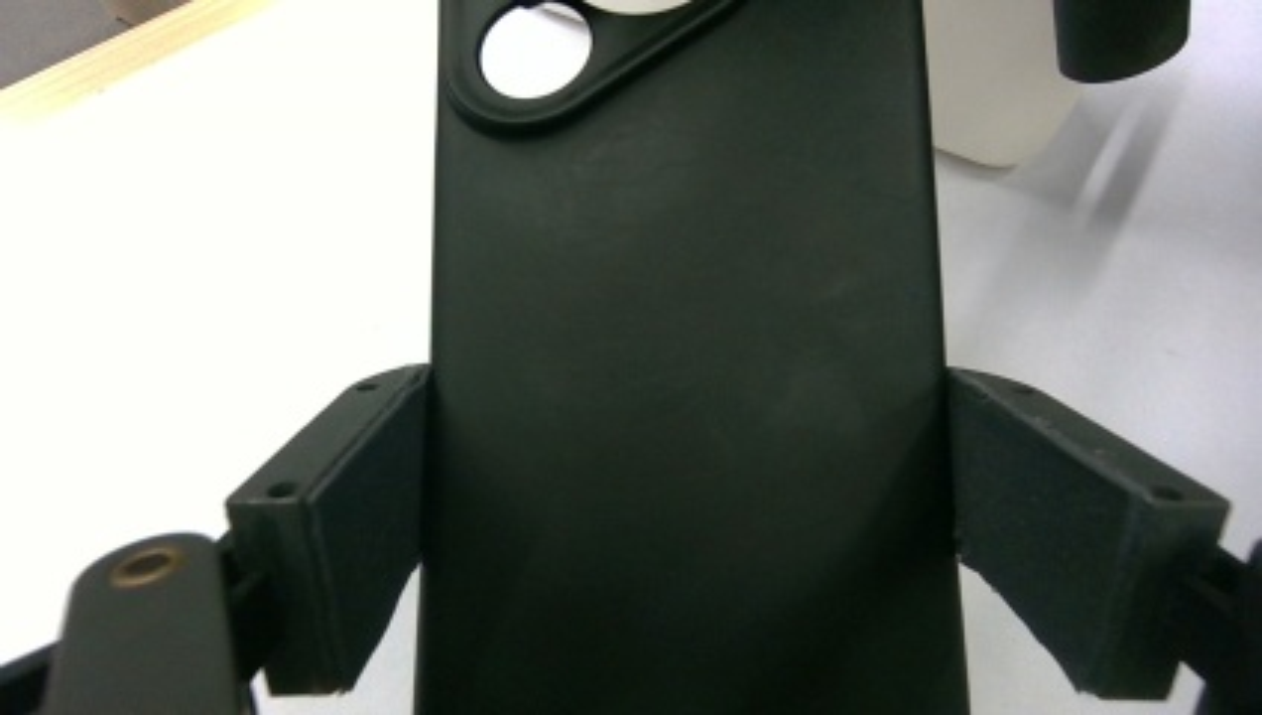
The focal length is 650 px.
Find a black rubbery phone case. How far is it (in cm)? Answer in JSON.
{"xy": [689, 549], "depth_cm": 8.7}
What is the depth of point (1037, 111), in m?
0.234
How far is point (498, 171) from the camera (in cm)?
9.4
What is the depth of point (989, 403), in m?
0.081
